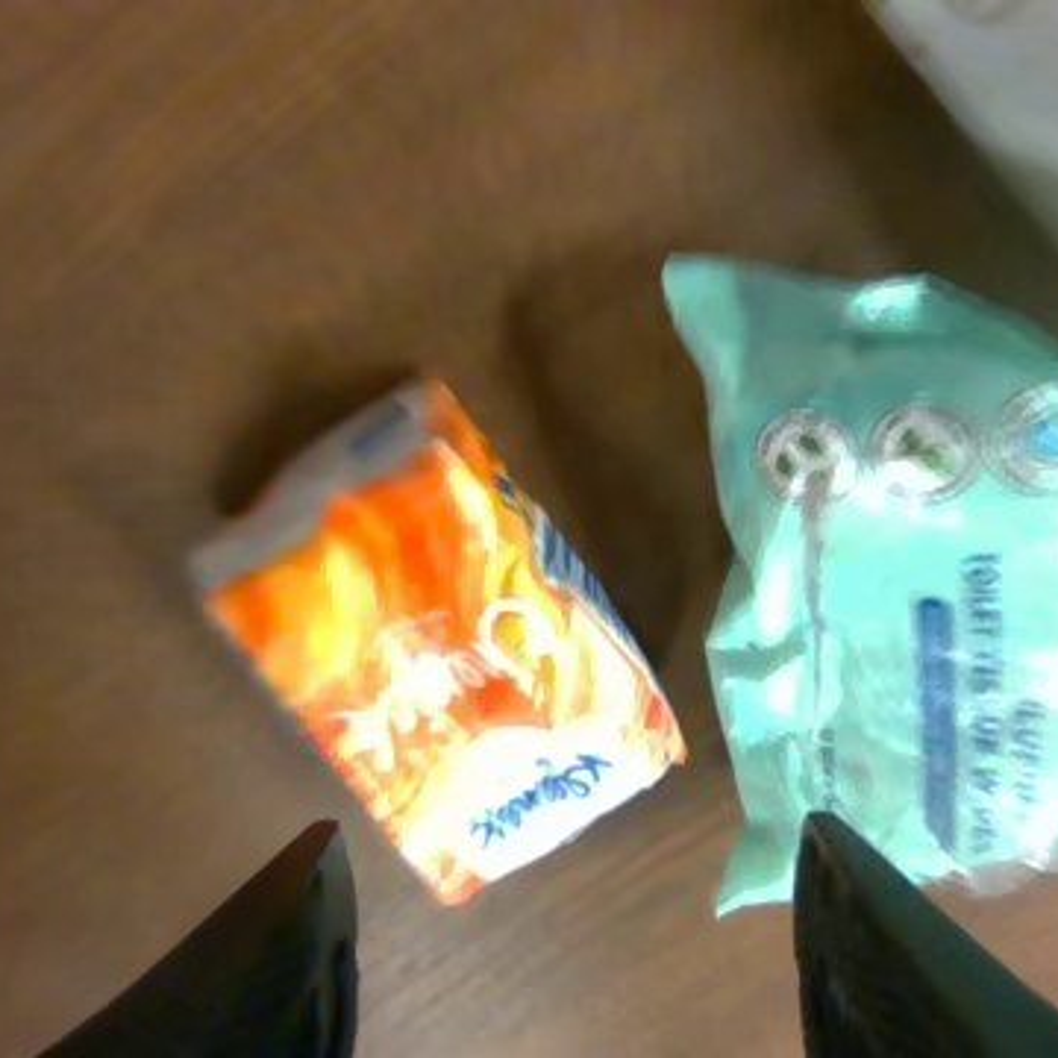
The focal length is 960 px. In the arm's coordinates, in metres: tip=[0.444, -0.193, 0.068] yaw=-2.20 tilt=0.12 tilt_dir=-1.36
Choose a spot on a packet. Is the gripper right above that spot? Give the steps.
Packet: at (407, 601)
Where the gripper would land: (542, 626)
Error right in the image ~ -0.020 m
Error up in the image ~ 0.005 m
Image right, in the arm's axes = (cos(yaw), sin(yaw)) = (cos(-2.20), sin(-2.20)) = (-0.589, -0.808)
Image up, in the arm's axes = (-sin(yaw), cos(yaw)) = (0.808, -0.589)
Move = error right * image right + error up * image up = -0.020 * (-0.589, -0.808) + 0.005 * (0.808, -0.589) = (0.016, 0.013) m
Goal = tip + move = (0.444, -0.193) + (0.016, 0.013) = (0.460, -0.180) m
Length of the move = sqrt(0.016**2 + 0.013**2) = 0.021 m
Lined up (within 0.02 m)? 0.021 >= 0.02, so no
